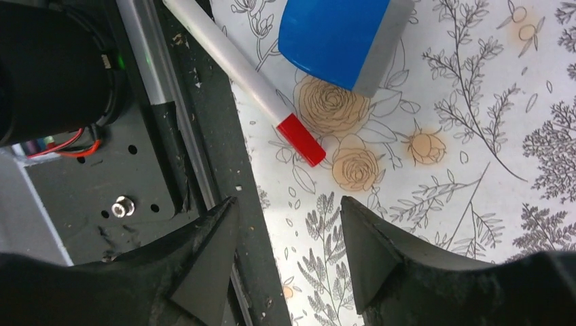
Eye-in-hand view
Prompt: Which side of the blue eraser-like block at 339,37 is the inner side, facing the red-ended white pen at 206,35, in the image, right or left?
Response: Left

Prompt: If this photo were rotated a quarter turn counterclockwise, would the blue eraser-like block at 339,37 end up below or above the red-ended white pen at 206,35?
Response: Above

